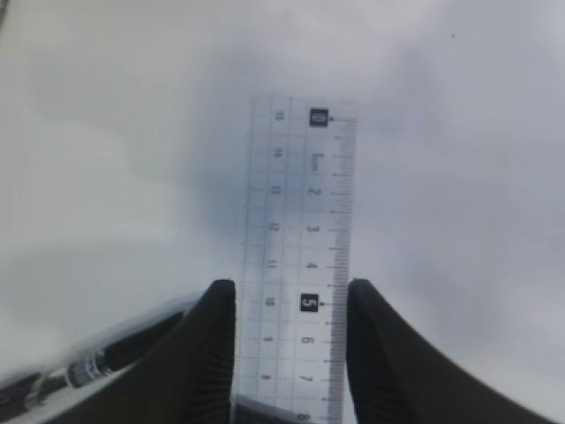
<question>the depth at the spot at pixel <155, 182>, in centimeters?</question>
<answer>Its depth is about 19.3 cm.</answer>
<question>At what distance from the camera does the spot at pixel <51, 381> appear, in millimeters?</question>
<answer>Depth: 193 mm.</answer>
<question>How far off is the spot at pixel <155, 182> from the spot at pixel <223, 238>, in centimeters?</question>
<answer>Around 3.9 cm.</answer>
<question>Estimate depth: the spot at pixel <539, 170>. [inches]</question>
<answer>Around 6.9 in.</answer>
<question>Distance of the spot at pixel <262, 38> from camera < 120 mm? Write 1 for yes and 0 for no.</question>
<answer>0</answer>
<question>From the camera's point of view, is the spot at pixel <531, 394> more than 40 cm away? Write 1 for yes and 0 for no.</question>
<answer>0</answer>
